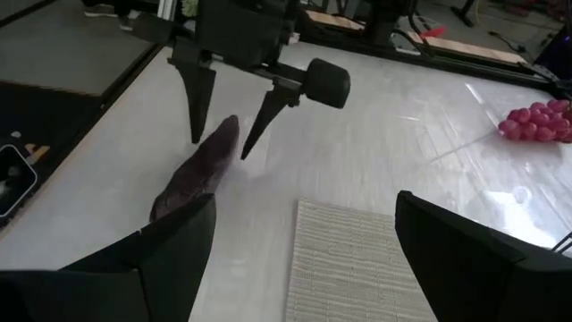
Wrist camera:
Measured from the camera, the spot at pixel column 73, row 223 is 23 cm away.
The spot at pixel column 241, row 131 is at a depth of 34 cm.
The spot at pixel column 120, row 169 has a depth from the camera of 28 cm.
The depth of the spot at pixel column 30, row 166 is 24 cm.
Comparing the spot at pixel column 377, row 304 and the spot at pixel column 201, row 119, the more distant object is the spot at pixel column 201, row 119.
From the viewpoint of this photo, the spot at pixel column 280, row 76 is 25 cm away.
